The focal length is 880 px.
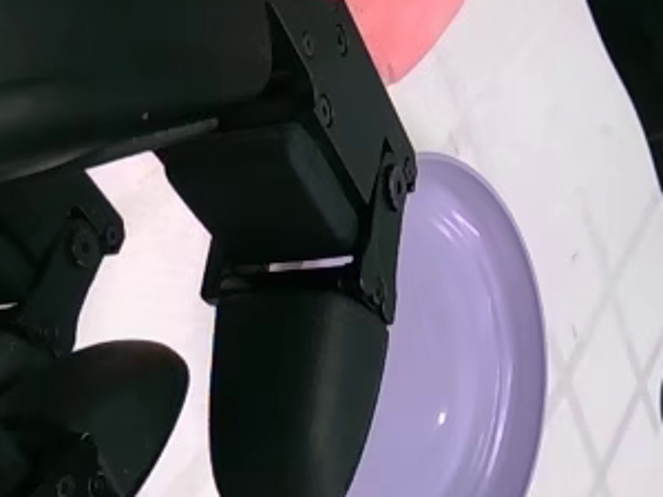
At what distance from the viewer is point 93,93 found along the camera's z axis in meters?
0.072

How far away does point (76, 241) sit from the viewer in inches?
5.11

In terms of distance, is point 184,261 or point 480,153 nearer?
point 184,261

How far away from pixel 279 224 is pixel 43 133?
0.059m

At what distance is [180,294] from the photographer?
0.310 m

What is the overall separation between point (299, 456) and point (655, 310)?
60.7 cm

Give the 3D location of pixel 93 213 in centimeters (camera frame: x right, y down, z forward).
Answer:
(-3.7, -0.5, 13.5)

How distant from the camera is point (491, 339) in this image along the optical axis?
463 mm

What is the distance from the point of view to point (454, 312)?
443mm

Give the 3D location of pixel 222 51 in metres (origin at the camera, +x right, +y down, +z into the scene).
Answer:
(-0.011, -0.019, 0.086)

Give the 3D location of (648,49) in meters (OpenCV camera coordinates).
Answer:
(0.311, -0.194, 0.898)

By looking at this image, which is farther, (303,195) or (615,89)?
(615,89)

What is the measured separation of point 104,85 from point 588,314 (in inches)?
21.34

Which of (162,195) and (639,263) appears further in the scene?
(639,263)

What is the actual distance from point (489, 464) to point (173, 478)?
203 mm

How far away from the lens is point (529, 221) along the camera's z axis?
20.42 inches

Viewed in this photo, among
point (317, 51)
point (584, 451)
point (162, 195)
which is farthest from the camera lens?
point (584, 451)

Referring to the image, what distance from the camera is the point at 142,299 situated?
0.297 meters

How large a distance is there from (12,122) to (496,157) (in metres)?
0.441

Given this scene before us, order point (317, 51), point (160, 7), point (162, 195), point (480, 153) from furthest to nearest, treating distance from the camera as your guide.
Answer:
point (480, 153), point (162, 195), point (317, 51), point (160, 7)

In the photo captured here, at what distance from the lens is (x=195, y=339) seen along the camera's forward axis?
1.035 ft

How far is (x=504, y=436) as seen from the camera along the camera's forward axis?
456mm

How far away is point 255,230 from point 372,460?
0.281 meters
